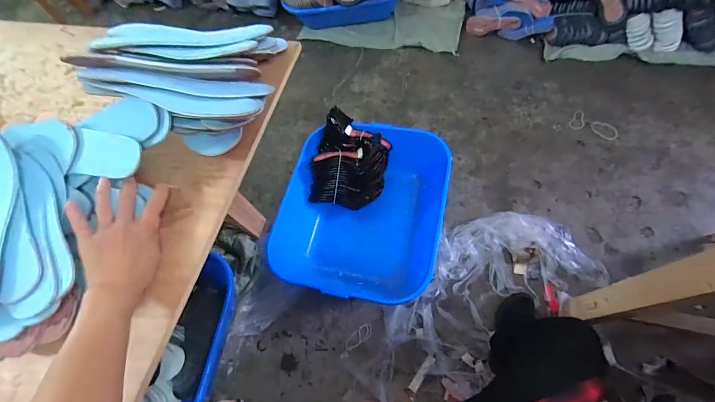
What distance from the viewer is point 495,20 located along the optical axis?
1.494 m

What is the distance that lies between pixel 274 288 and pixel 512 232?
0.795m

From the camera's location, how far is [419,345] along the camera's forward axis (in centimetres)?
99.6

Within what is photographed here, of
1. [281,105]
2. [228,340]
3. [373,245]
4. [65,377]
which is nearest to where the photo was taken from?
[65,377]

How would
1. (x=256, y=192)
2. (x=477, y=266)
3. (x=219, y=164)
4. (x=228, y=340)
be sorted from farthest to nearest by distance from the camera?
(x=256, y=192), (x=477, y=266), (x=228, y=340), (x=219, y=164)

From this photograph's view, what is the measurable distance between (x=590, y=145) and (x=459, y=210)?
56.6 centimetres

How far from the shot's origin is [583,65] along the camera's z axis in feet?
4.480

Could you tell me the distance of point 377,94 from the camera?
1449mm

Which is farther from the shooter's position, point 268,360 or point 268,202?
point 268,202

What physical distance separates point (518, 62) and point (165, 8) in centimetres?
193.6

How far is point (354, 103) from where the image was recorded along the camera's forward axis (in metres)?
1.440

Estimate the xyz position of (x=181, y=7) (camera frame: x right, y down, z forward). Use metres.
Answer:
(-1.007, -1.109, 1.910)

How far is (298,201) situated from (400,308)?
0.489 meters

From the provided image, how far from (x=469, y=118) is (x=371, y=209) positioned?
55.4 cm

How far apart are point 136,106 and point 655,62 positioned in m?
1.927

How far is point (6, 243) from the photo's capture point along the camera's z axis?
1.327 ft

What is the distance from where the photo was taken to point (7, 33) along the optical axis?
0.762 metres

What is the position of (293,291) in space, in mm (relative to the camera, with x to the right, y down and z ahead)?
(-211, 297, 1097)

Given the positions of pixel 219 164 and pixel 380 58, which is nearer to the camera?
pixel 219 164

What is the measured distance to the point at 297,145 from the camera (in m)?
1.374

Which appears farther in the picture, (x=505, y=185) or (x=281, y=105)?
(x=281, y=105)

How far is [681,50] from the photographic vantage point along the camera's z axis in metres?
1.396

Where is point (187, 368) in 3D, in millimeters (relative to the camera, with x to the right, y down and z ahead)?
(-458, 451, 899)
